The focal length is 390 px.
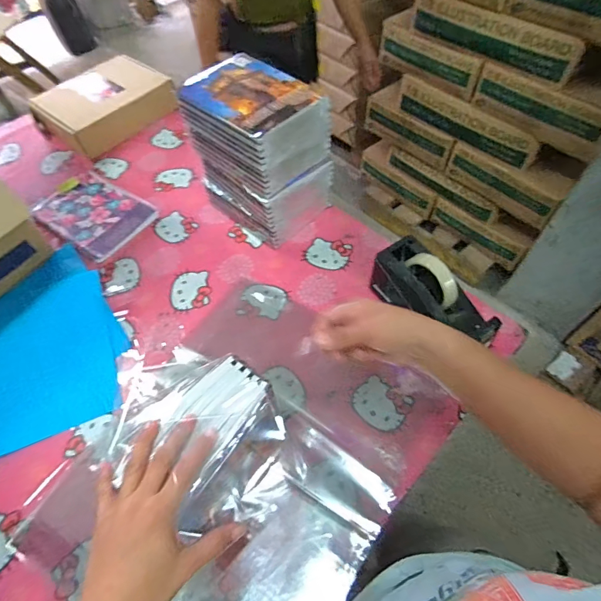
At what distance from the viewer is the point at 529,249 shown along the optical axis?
1.405 m

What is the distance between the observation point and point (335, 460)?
1.765 feet

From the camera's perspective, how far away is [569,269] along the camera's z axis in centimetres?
128.3

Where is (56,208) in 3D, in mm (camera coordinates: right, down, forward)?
(-501, -189, 810)

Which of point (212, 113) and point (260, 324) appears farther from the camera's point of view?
point (260, 324)

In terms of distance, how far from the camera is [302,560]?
483mm

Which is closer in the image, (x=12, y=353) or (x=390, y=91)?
(x=12, y=353)

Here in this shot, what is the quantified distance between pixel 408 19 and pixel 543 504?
143.4 cm

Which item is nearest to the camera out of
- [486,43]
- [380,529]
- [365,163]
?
[380,529]

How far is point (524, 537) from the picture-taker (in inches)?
18.22

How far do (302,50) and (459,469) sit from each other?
4.094 feet

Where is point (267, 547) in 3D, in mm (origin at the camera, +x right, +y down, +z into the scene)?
(-40, 308, 491)

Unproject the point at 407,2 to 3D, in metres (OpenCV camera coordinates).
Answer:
(0.344, -0.956, 1.266)

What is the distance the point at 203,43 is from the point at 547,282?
138.9cm

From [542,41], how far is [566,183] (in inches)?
15.23

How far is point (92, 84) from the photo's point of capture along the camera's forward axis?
2.931 feet

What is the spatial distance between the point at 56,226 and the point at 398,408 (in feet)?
2.360

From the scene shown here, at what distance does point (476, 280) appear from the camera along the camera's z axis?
5.377ft

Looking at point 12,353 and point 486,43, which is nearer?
point 12,353

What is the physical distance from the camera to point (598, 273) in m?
1.167

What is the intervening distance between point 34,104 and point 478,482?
3.730ft

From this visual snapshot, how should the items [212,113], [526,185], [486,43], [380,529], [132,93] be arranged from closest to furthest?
[380,529], [212,113], [132,93], [486,43], [526,185]

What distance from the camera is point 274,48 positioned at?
3.999 ft
